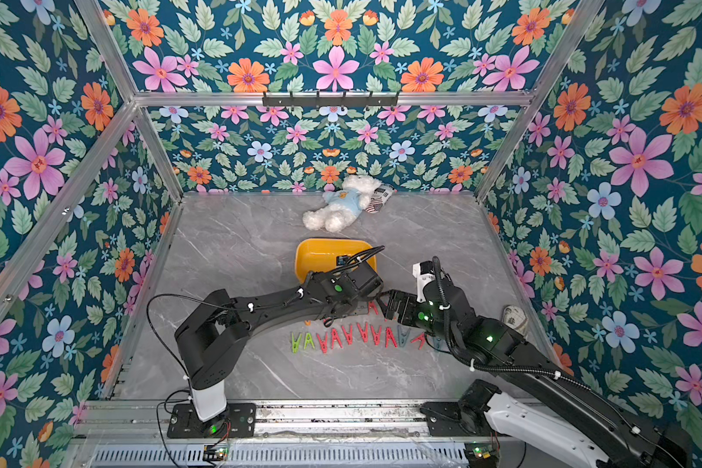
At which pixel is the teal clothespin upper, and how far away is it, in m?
(403, 337), 0.869 m
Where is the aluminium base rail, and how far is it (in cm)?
(307, 419), 76.4 cm
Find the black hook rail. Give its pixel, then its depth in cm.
(290, 100), 93.7 cm
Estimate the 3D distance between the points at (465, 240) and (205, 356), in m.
0.939
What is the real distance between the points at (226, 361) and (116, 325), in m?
0.634
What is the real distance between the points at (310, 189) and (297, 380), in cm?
68.9
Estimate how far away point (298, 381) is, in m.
0.815
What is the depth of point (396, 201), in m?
1.208
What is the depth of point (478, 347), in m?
0.530
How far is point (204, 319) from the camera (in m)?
0.473
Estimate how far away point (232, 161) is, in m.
1.145
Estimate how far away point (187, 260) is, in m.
1.050
